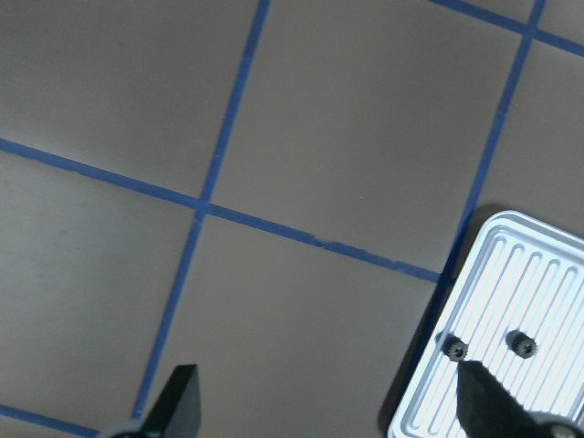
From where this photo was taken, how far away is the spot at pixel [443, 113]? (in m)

0.39

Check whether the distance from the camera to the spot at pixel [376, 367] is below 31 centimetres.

no

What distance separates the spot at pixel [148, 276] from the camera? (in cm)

39

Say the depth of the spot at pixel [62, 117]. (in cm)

37

